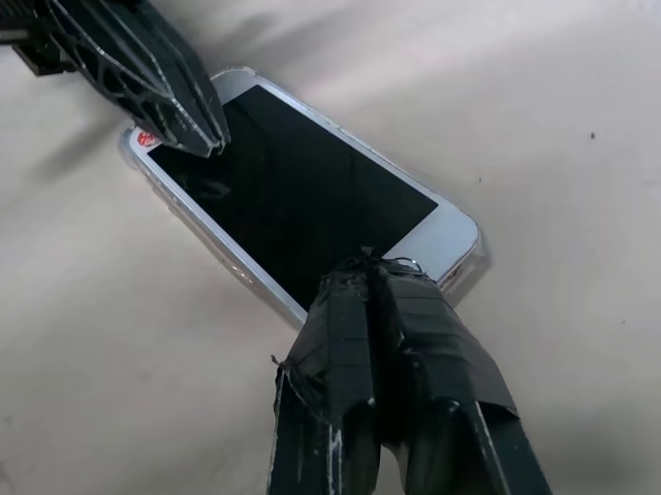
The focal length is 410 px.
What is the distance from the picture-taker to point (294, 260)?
0.109 meters

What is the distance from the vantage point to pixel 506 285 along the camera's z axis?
104 millimetres

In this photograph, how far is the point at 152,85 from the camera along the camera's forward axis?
0.366ft

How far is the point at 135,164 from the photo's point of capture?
0.429 ft

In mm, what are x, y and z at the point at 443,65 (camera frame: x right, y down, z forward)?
(43, -66, 146)

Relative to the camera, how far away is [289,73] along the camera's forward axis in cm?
14.8

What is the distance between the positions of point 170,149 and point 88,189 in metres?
0.031

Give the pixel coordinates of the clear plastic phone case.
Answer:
(468,269)

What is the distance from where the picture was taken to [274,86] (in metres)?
0.143

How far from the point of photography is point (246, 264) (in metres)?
0.110

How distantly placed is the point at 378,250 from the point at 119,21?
0.094m

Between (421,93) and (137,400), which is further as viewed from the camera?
(421,93)

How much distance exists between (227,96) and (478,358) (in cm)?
11.8

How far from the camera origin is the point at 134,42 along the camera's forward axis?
0.360ft

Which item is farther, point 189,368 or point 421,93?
point 421,93

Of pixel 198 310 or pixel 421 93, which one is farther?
pixel 421 93

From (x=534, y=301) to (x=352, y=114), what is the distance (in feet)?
0.264

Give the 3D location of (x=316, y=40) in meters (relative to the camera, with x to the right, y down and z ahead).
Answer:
(-0.003, -0.080, 0.157)
